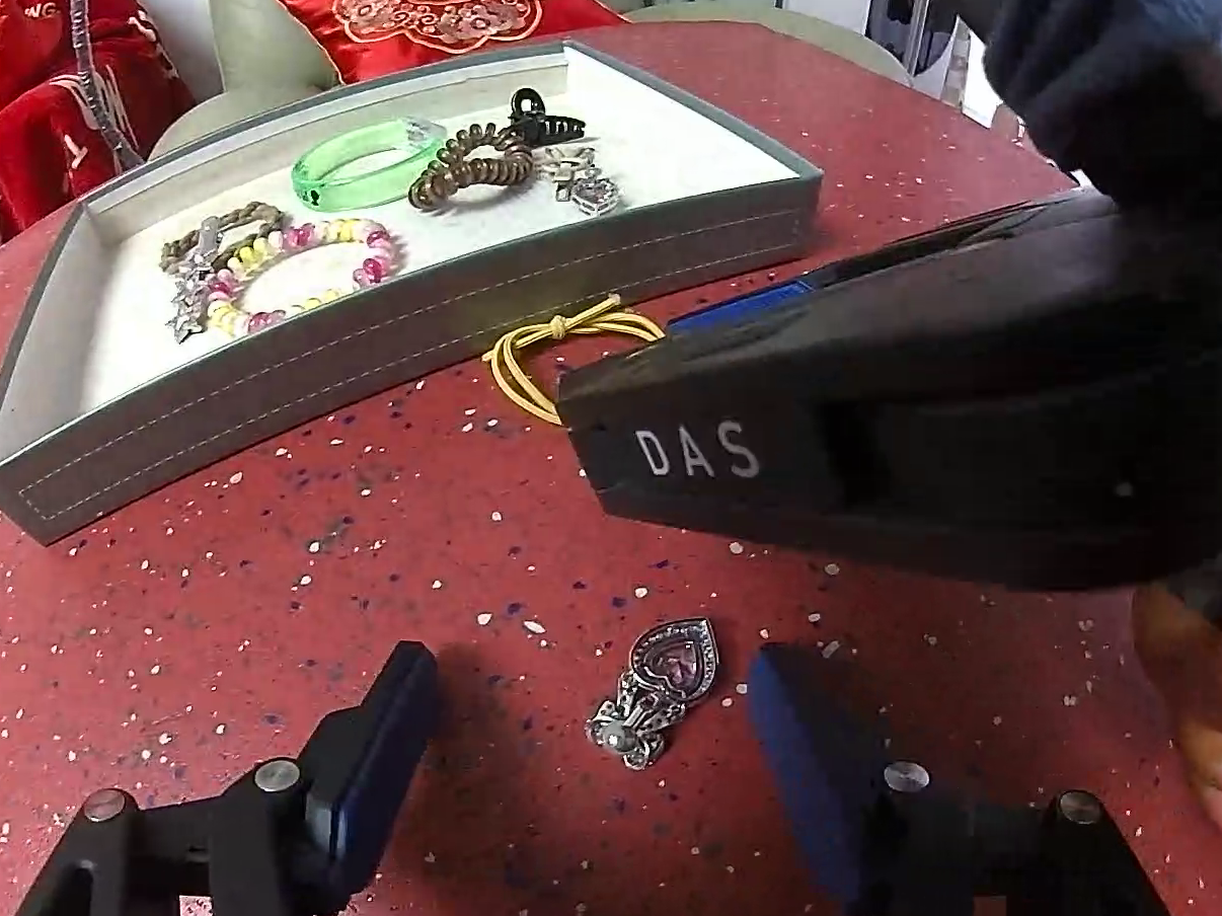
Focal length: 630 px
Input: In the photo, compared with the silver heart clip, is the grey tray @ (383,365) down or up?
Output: Up
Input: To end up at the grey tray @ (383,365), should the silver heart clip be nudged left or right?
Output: Left
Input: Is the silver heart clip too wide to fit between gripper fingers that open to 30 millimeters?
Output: No
